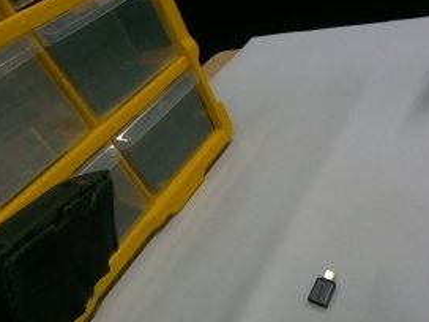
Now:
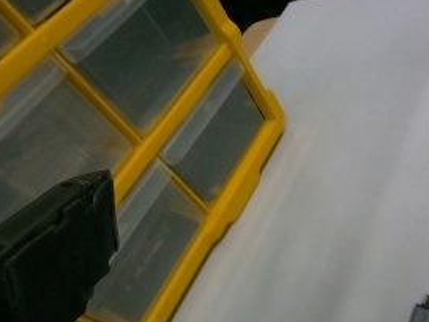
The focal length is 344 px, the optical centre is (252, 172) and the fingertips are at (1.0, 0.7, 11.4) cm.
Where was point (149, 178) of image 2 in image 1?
[100, 157]
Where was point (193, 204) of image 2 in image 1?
[139, 191]
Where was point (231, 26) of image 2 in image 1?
[190, 41]
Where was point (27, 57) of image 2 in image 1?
[6, 33]
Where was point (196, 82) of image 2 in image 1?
[153, 84]
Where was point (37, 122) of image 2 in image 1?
[4, 89]
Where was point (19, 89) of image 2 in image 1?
out of view
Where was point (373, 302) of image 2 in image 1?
[284, 278]
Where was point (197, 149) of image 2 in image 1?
[149, 142]
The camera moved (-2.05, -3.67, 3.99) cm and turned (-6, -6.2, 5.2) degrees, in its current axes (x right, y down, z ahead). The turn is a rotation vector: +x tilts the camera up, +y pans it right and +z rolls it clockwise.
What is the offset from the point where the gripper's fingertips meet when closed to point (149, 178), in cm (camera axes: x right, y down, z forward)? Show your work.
Match in image 1: (100, 157)
Lens distortion: small
Corrected for the turn = (100, 157) rotated by (6, 6.2, -5.2) degrees = (139, 134)
Shift in y = 134 − 178 = -44 px
Pixels from centre = 134 − 172 = -38 px
Depth = (focal length × move down − pixels from centre × move ahead) ÷ shift = (344 × (-3.67) − (-38) × 3.99) ÷ (-44) = (-1262.48 − (-151.62)) ÷ (-44) = -1110.86 ÷ (-44) = 25.2 cm
Right of the camera = (x − centre x) × depth ÷ focal length = (149 − 252) × 25.2 ÷ 344 = -7.5 cm
Down from the camera = (y − centre y) × depth ÷ focal length = (178 − 172) × 25.2 ÷ 344 = 0.4 cm
From the fingertips = (right, down, depth) − fingertips = (-7.5, 0.4, 25.2) − (1.0, 0.7, 11.4) = (-8.5, -0.3, 13.8) cm
Between the fingers? no
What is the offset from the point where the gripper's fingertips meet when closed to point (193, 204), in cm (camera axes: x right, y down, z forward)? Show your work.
Match in image 1: (139, 191)
Lens distortion: small
Corrected for the turn = (139, 191) rotated by (6, 6.2, -5.2) degrees = (180, 163)
Shift in y = 163 − 204 = -41 px
Pixels from centre = 163 − 172 = -9 px
Depth = (focal length × move down − pixels from centre × move ahead) ÷ shift = (344 × (-3.67) − (-9) × 3.99) ÷ (-41) = (-1262.48 − (-35.91)) ÷ (-41) = -1226.57 ÷ (-41) = 29.9 cm
Right of the camera = (x − centre x) × depth ÷ focal length = (193 − 252) × 29.9 ÷ 344 = -5.1 cm
Down from the camera = (y − centre y) × depth ÷ focal length = (204 − 172) × 29.9 ÷ 344 = 2.8 cm
From the fingertips = (right, down, depth) − fingertips = (-5.1, 2.8, 29.9) − (1.0, 0.7, 11.4) = (-6.1, 2.1, 18.5) cm
Between the fingers? no
